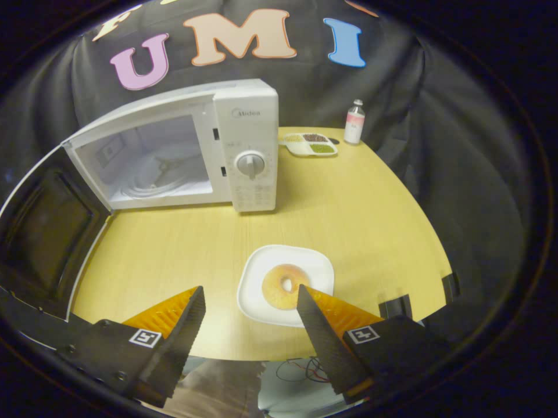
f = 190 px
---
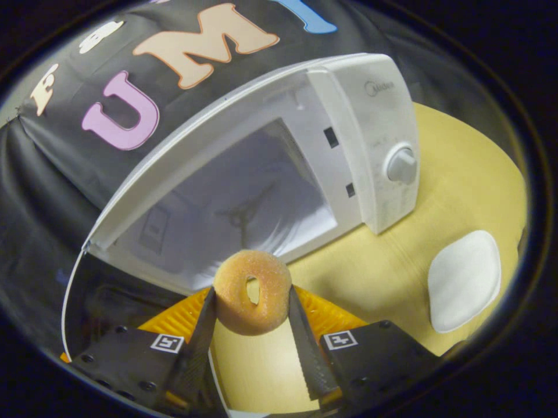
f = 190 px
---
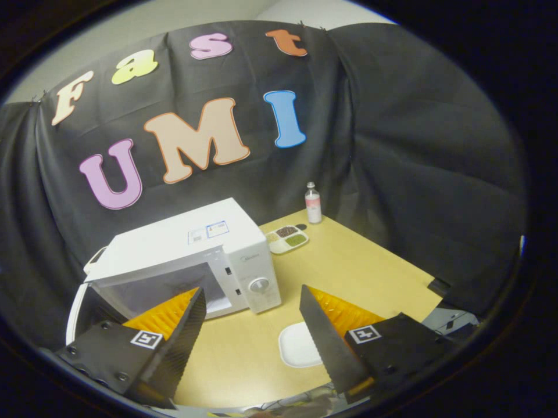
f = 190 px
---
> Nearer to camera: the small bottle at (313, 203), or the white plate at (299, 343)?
the white plate
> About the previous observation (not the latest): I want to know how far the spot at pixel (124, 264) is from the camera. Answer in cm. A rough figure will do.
about 19 centimeters
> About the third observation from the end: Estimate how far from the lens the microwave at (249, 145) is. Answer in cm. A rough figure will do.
about 25 centimeters
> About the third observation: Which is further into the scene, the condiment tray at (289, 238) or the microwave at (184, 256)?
the condiment tray
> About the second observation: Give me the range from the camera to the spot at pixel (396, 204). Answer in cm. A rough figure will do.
about 21 centimeters
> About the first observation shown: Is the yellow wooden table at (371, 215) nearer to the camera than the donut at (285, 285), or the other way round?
the donut
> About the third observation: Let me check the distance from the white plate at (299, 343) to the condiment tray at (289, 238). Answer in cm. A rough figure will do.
about 45 centimeters
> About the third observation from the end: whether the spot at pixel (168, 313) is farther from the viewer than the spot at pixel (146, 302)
nope
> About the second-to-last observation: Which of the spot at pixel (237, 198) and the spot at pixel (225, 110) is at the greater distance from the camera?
the spot at pixel (237, 198)
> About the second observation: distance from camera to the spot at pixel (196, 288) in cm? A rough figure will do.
about 28 centimeters
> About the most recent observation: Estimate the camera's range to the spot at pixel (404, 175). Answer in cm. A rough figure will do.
about 72 centimeters
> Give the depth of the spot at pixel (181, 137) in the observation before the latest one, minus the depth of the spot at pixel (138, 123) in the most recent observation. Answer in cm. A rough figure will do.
-38 centimeters
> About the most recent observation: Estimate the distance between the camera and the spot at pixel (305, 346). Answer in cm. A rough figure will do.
about 30 centimeters
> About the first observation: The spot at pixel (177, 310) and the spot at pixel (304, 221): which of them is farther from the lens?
the spot at pixel (304, 221)
